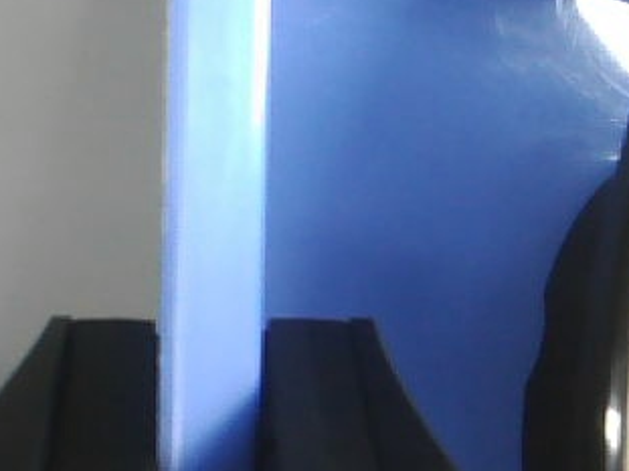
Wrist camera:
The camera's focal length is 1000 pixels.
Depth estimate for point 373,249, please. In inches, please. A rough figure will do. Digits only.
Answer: 9
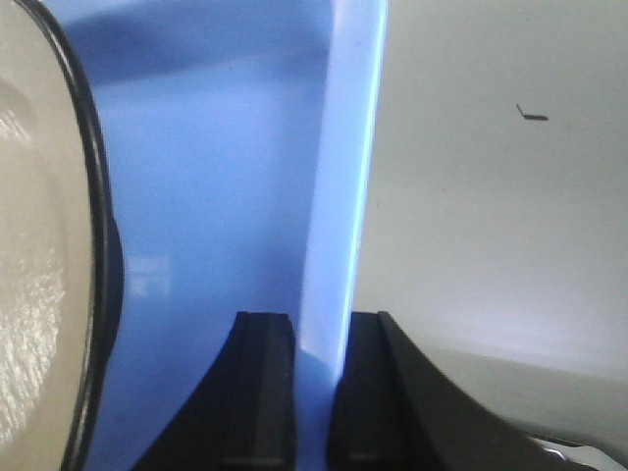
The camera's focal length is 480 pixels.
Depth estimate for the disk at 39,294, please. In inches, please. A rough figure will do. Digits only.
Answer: 6
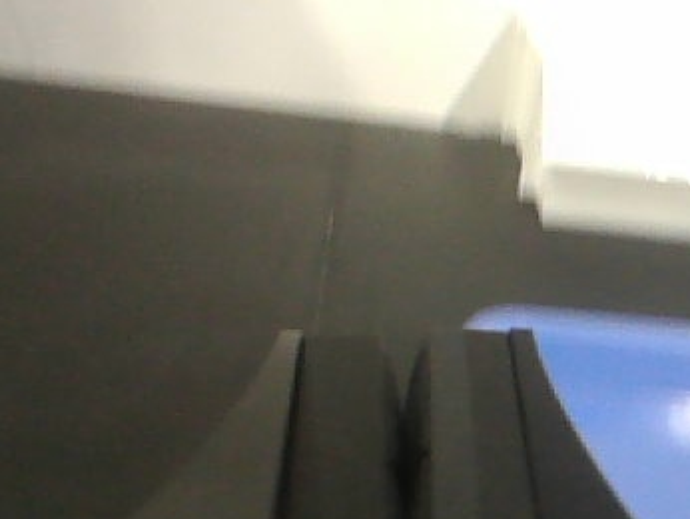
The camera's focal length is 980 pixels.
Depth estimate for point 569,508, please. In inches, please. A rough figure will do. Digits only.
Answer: 3
